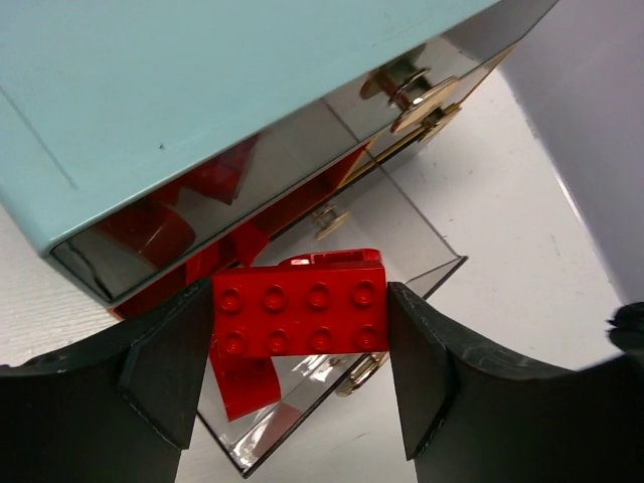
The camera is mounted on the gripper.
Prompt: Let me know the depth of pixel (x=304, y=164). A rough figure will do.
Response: approx. 18 centimeters

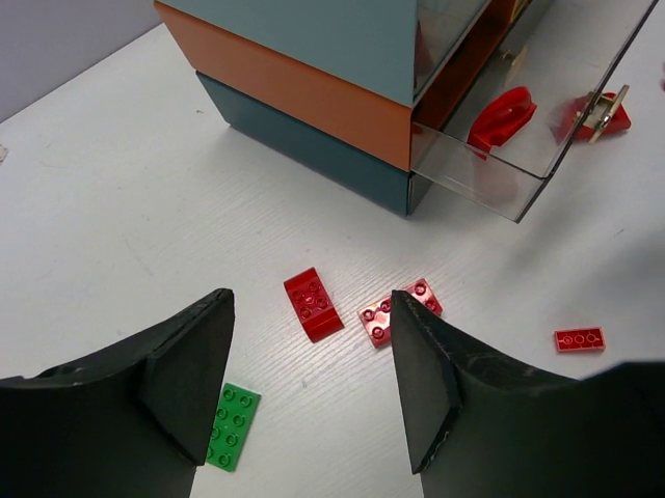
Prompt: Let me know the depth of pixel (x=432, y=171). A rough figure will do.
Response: approx. 28 centimeters

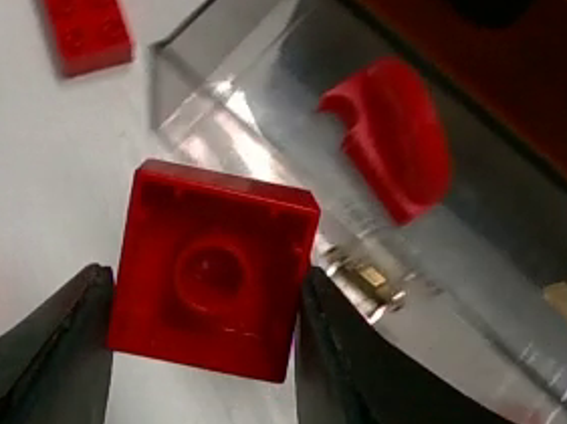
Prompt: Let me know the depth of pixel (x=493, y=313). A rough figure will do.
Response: approx. 35 centimeters

